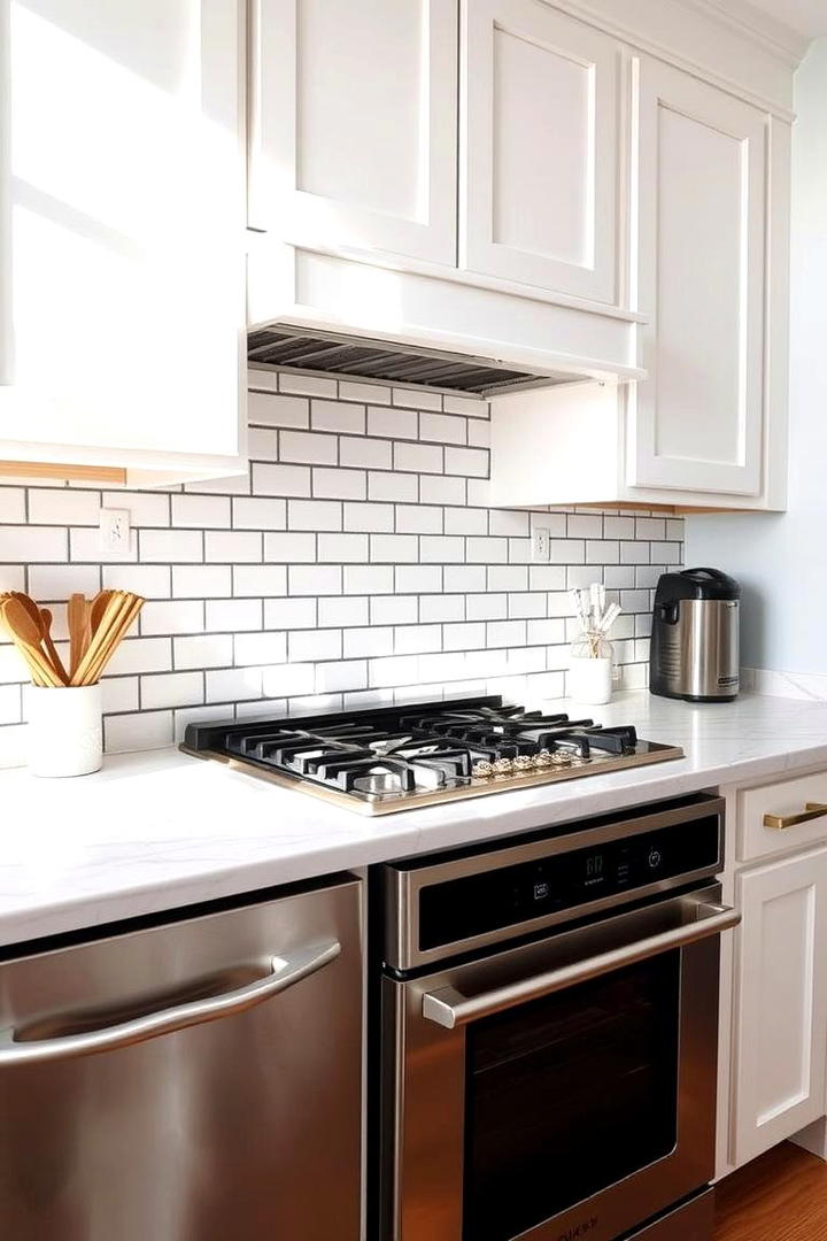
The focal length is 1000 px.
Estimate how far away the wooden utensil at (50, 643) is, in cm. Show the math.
Edge pixels: (43, 607), (63, 686)
Physical size across the view ≈ 13.1 cm
Apparent size = √((63 − 43)² + (686 − 607)²) = 81 px
Distance from the camera = focal length × physical size ÷ apparent size = 1000 × 13.1 ÷ 81 = 161.7 cm
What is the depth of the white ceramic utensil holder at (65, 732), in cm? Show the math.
Edge pixels: (64, 687), (64, 778)
Physical size across the view ≈ 14.7 cm
Apparent size = 778 − 687 = 91 px
Distance from the camera = focal length × physical size ÷ apparent size = 1000 × 14.7 ÷ 91 = 161.5 cm
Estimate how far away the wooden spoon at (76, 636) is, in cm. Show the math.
Edge pixels: (75, 593), (73, 679)
Physical size across the view ≈ 14.0 cm
Apparent size = √((75 − 73)² + (679 − 593)²) = 86 px
Distance from the camera = focal length × physical size ÷ apparent size = 1000 × 14.0 ÷ 86 = 162.8 cm
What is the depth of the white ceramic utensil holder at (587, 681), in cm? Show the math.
Edge pixels: (589, 657), (589, 705)
Physical size across the view ≈ 11.7 cm
Apparent size = 705 − 657 = 48 px
Distance from the camera = focal length × physical size ÷ apparent size = 1000 × 11.7 ÷ 48 = 243.8 cm
